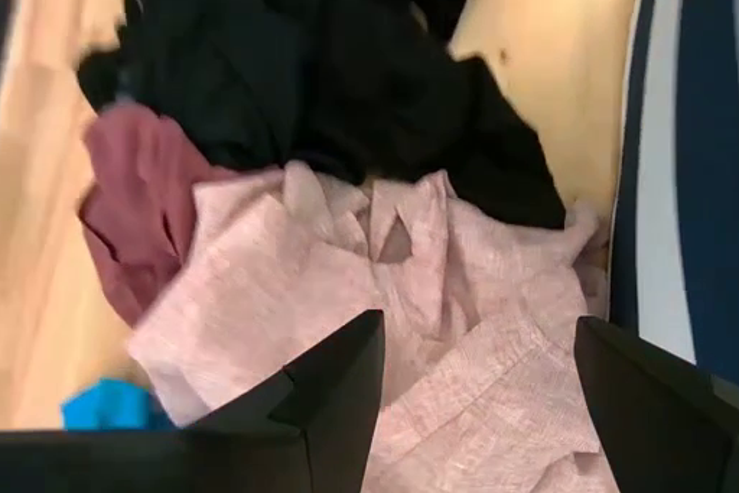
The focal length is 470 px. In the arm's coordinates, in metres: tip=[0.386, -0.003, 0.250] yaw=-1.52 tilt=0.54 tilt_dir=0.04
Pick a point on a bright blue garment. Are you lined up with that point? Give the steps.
Bright blue garment: at (114, 406)
Spot straight below the gripper: (454, 338)
Gap right in the image ~ -0.219 m
Gap up in the image ~ -0.045 m
Image right, in the arm's axes = (cos(yaw), sin(yaw)) = (cos(-1.52), sin(-1.52)) = (0.051, -0.999)
Image up, in the arm's axes = (-sin(yaw), cos(yaw)) = (0.999, 0.051)
Move = gap right * image right + gap up * image up = -0.219 * (0.051, -0.999) + (-0.045) * (0.999, 0.051) = (-0.056, 0.216) m
Target = tip + move = (0.386, -0.003) + (-0.056, 0.216) = (0.330, 0.213) m
Distance to move = sqrt((-0.056)**2 + 0.216**2) = 0.223 m
Lined up (within 0.02 m)? 0.223 >= 0.02, so no
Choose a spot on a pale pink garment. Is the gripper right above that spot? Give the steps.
Pale pink garment: at (313, 252)
Spot straight below the gripper: (454, 338)
Gap right in the image ~ -0.087 m
Gap up in the image ~ 0.054 m
Image right, in the arm's axes = (cos(yaw), sin(yaw)) = (cos(-1.52), sin(-1.52)) = (0.051, -0.999)
Image up, in the arm's axes = (-sin(yaw), cos(yaw)) = (0.999, 0.051)
Move = gap right * image right + gap up * image up = -0.087 * (0.051, -0.999) + 0.054 * (0.999, 0.051) = (0.050, 0.090) m
Target = tip + move = (0.386, -0.003) + (0.050, 0.090) = (0.436, 0.087) m
Distance to move = sqrt(0.050**2 + 0.090**2) = 0.103 m
Lined up (within 0.02 m)? 0.103 >= 0.02, so no
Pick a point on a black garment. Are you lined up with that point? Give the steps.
Black garment: at (287, 71)
Spot straight below the gripper: (454, 338)
Gap right in the image ~ -0.106 m
Gap up in the image ~ 0.167 m
Image right, in the arm's axes = (cos(yaw), sin(yaw)) = (cos(-1.52), sin(-1.52)) = (0.051, -0.999)
Image up, in the arm's axes = (-sin(yaw), cos(yaw)) = (0.999, 0.051)
Move = gap right * image right + gap up * image up = -0.106 * (0.051, -0.999) + 0.167 * (0.999, 0.051) = (0.161, 0.114) m
Target = tip + move = (0.386, -0.003) + (0.161, 0.114) = (0.547, 0.111) m
Distance to move = sqrt(0.161**2 + 0.114**2) = 0.197 m
Lined up (within 0.02 m)? 0.197 >= 0.02, so no
